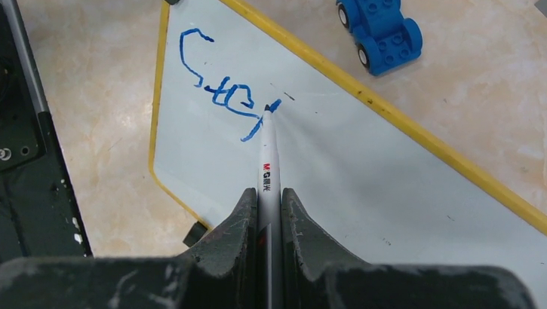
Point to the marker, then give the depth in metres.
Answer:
(267, 165), 0.147 metres

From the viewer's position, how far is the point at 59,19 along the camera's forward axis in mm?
379

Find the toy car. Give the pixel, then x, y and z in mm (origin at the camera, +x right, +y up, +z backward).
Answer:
(380,22), at (103, 126, -306)

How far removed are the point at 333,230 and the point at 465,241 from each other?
7.8 centimetres

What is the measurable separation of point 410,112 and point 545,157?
136 millimetres

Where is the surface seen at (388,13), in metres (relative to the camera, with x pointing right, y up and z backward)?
(0.109, 0.134, -0.304)

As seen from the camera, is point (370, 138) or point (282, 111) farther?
point (282, 111)

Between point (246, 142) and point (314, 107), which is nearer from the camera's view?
point (314, 107)

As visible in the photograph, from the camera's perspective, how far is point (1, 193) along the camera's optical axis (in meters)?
0.356

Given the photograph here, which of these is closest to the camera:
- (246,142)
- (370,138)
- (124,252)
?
(370,138)

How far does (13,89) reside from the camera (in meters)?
0.362

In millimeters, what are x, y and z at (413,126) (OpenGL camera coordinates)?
(64, 13, -147)

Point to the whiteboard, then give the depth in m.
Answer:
(384, 186), 0.173 m

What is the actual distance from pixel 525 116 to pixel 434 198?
9.43 inches

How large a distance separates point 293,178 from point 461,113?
0.217 metres

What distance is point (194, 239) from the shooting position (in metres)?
0.303

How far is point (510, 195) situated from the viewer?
140 mm

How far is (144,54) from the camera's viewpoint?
1.193 feet

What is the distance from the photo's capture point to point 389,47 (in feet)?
1.045

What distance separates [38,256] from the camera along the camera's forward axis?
0.347 m
